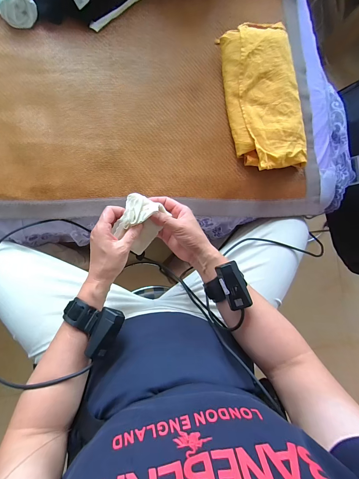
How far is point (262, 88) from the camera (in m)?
0.48
